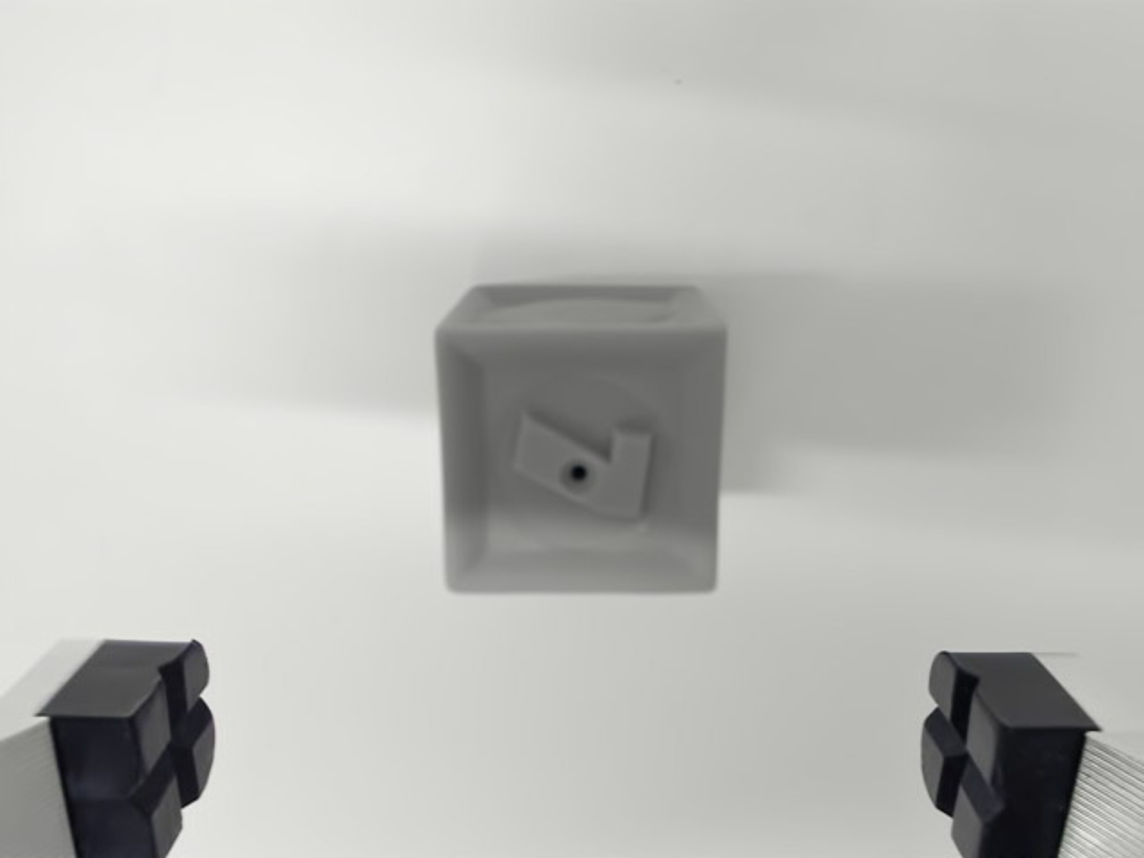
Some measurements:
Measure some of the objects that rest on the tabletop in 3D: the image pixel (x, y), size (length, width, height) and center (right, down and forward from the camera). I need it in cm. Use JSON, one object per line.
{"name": "gray square box", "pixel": [581, 428], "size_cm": [5.6, 5.4, 5.5], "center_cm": [0.3, 0.0, 19.7]}

